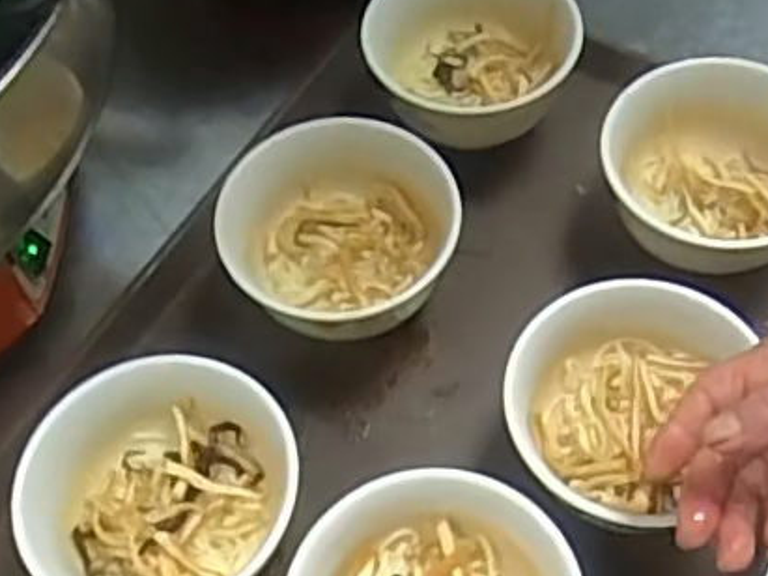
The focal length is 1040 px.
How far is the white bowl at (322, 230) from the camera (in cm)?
57.6
